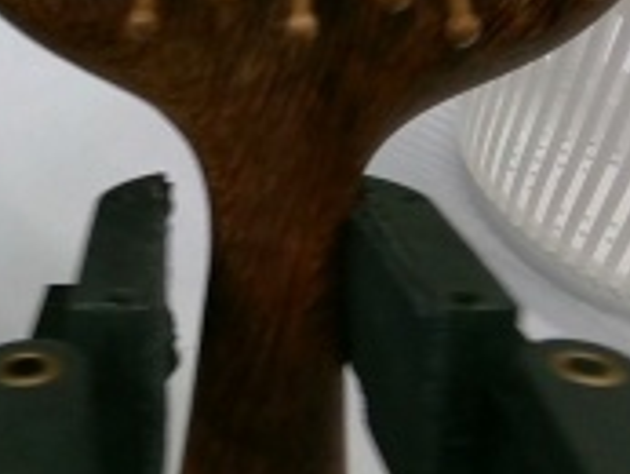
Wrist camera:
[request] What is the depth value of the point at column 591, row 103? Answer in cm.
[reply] It's about 21.8 cm away.
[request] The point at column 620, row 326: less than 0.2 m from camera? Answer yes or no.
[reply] no
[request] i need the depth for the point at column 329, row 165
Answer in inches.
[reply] The camera is 3.5 in from the point at column 329, row 165.
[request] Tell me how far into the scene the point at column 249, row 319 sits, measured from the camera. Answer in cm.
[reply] It's roughly 9.0 cm from the lens.
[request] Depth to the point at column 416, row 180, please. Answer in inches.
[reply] It's about 11.0 in away.
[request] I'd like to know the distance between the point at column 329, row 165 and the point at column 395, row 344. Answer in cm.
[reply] Somewhere around 2.1 cm.
